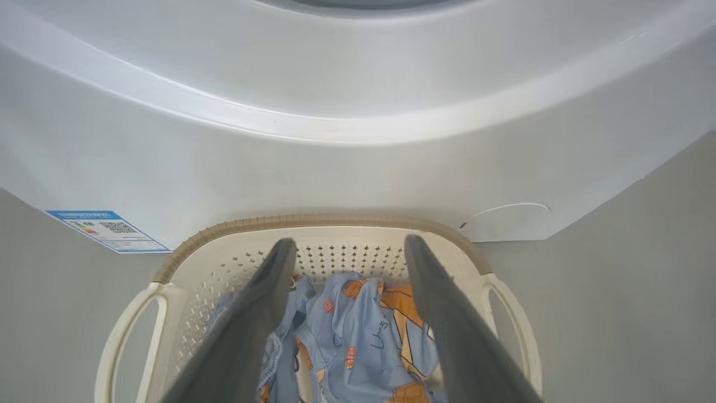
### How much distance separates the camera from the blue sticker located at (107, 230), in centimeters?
The camera is 28.2 centimeters from the blue sticker located at (107, 230).

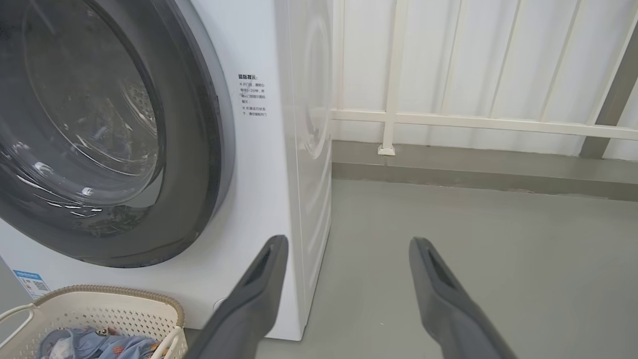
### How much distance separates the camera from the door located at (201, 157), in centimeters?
The camera is 37.5 centimeters from the door located at (201, 157).

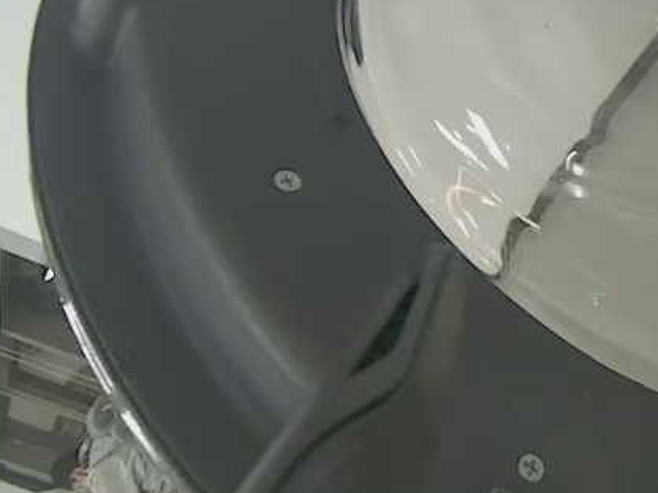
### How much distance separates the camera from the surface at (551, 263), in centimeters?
The camera is 19.5 centimeters from the surface at (551, 263).

